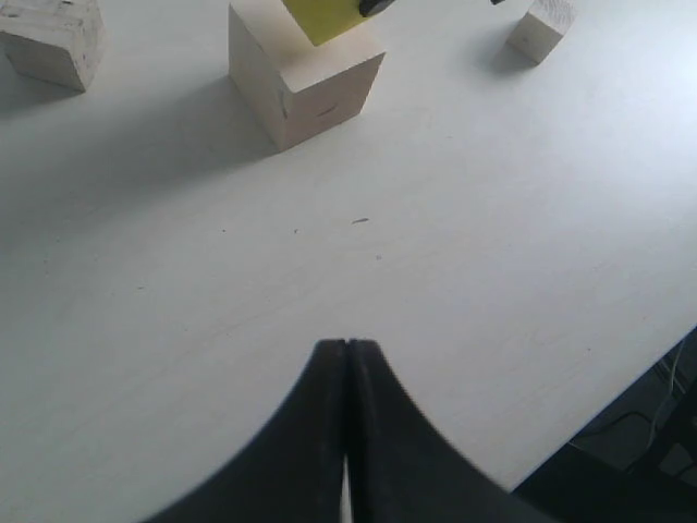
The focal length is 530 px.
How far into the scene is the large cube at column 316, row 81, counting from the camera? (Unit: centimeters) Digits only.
35
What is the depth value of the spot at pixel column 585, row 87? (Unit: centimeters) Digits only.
51
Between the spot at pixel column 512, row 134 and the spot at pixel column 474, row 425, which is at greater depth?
spot at pixel column 512, row 134
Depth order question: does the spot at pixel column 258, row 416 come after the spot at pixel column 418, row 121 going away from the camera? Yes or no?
No.
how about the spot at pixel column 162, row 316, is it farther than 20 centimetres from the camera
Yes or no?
Yes.
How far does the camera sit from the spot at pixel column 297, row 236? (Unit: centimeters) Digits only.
40
